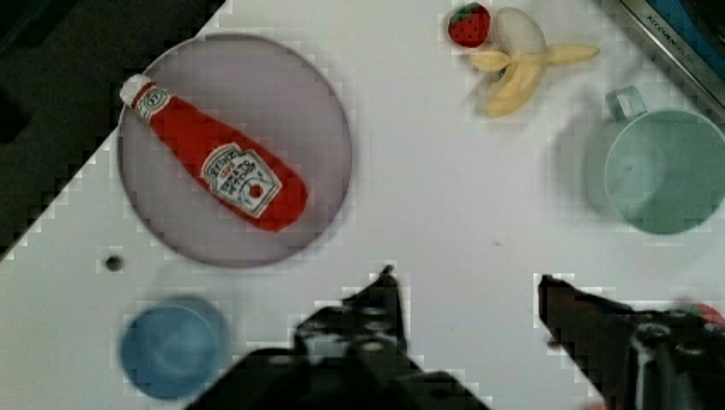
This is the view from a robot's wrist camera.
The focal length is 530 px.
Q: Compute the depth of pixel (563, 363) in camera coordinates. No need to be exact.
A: 574 mm
